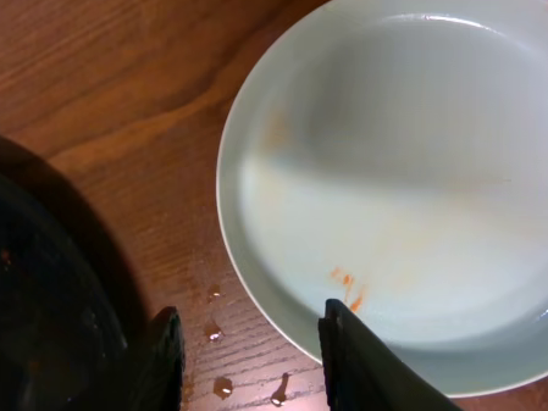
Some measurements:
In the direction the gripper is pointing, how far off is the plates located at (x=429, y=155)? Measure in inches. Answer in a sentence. Along the gripper's pointing direction, the plates located at (x=429, y=155) lies ahead of the fingertips by 4.6 inches.
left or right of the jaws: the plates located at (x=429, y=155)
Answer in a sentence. The side of the gripper that the plates located at (x=429, y=155) is on is the right.
